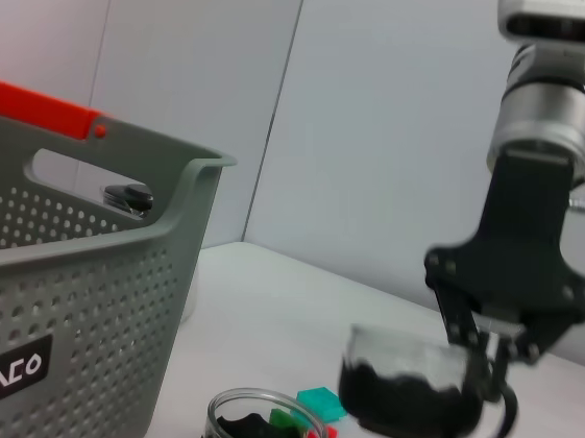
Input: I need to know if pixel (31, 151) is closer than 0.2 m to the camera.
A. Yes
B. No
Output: B.
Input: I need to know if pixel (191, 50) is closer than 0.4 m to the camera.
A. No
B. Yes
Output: A.
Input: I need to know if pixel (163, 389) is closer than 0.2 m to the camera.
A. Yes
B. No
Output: B.
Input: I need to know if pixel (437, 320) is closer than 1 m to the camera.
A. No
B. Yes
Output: B.
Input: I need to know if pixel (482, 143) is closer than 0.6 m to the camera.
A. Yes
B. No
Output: B.
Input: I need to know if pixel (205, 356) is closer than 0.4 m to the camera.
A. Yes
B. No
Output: B.
